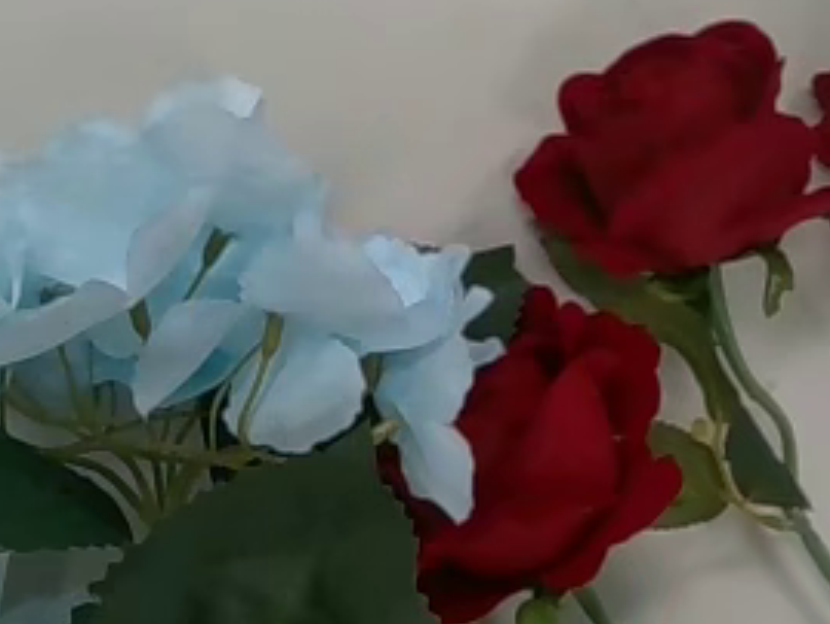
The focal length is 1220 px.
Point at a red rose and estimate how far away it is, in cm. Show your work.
Location: (563, 452)
Endpoints: (495, 603), (630, 325)
Size in pixels = √((630 − 495)² + (603 − 325)²) = 309 px
Actual size ≈ 7.9 cm
Distance = focal length × actual size ÷ size in pixels = 1220 × 7.9 ÷ 309 = 31.2 cm
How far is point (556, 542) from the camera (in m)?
0.292
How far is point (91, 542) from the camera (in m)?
0.249
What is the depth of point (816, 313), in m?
0.403
